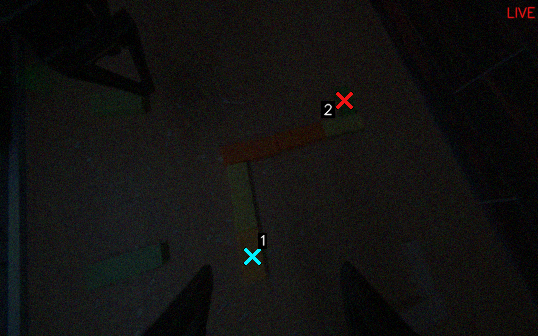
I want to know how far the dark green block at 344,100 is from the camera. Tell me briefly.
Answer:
Depth: 36.8 cm.
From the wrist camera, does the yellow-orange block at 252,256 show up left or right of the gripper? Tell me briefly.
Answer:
That's left.
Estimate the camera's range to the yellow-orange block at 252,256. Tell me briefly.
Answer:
That's 24.8 cm.
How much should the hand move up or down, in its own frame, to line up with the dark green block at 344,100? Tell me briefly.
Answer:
3.1 cm up.
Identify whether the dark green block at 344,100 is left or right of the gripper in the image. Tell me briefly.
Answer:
The dark green block at 344,100? right.
